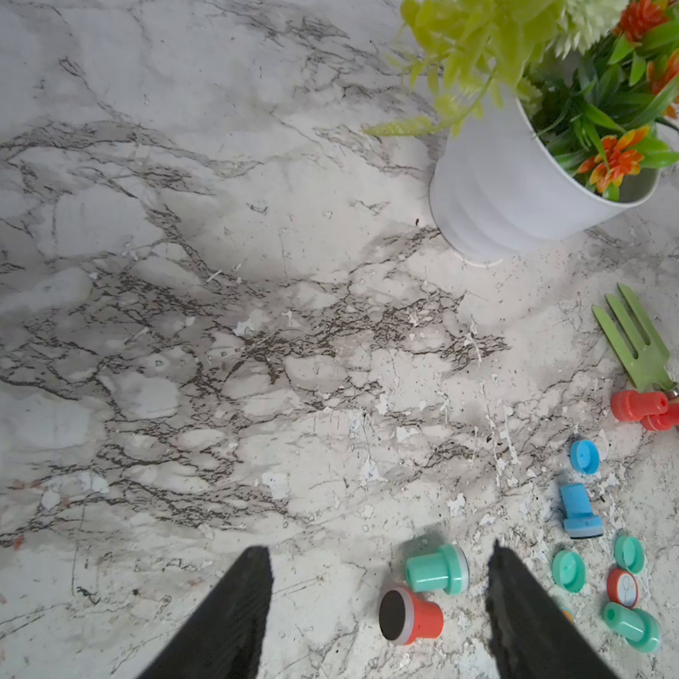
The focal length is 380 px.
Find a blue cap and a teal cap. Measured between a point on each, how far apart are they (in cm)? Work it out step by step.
Blue cap: pixel (582, 451), depth ≈ 31.8 cm
Teal cap: pixel (567, 567), depth ≈ 29.0 cm
Difference across the image ≈ 8.0 cm
Depth difference = 31.8 − 29.0 = 2.8 cm
Straight-line distance = √(difference across the image² + depth difference²) = √(8.0² + 2.8²) = 8.5 cm
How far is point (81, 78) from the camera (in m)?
0.227
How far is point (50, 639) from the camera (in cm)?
17.1
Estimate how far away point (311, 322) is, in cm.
25.2
